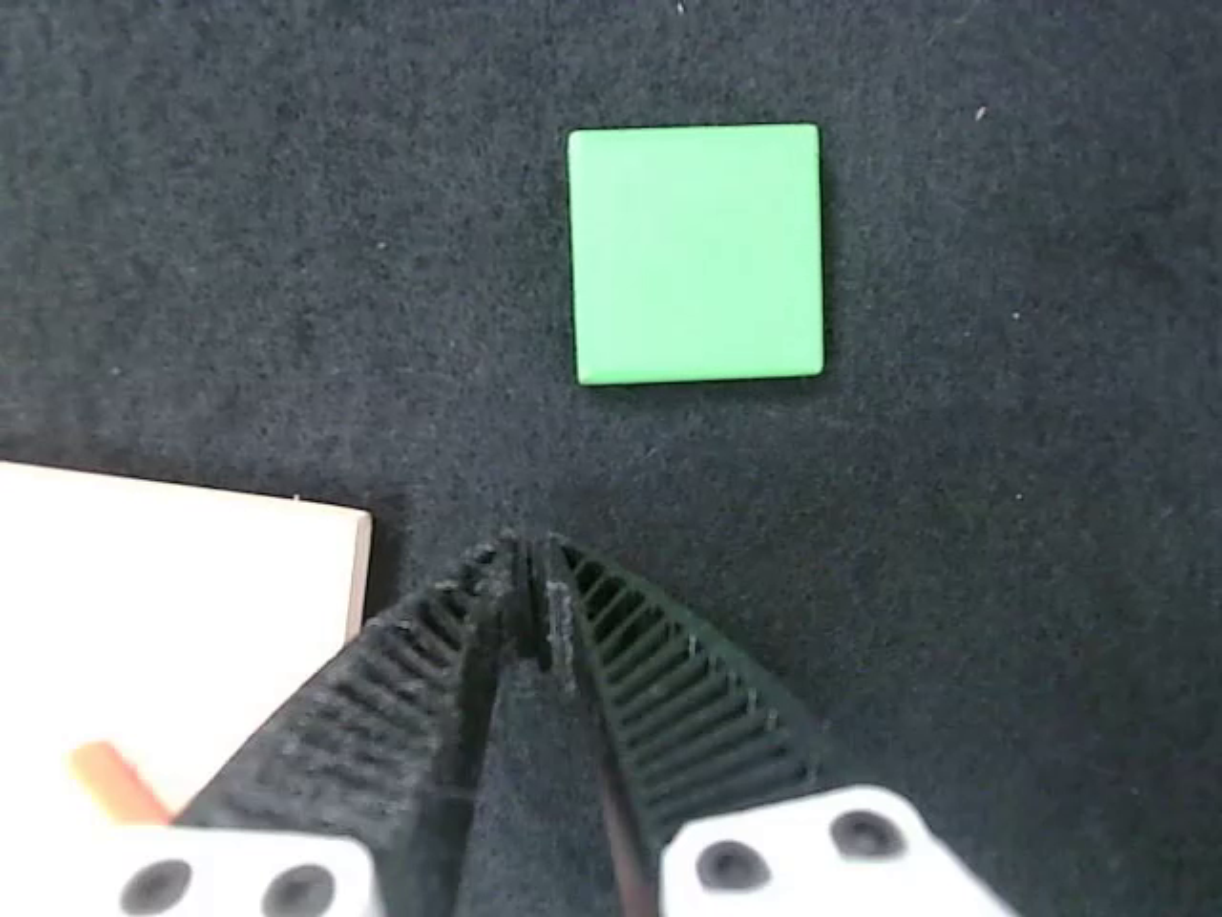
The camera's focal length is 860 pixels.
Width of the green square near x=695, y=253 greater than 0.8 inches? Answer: yep
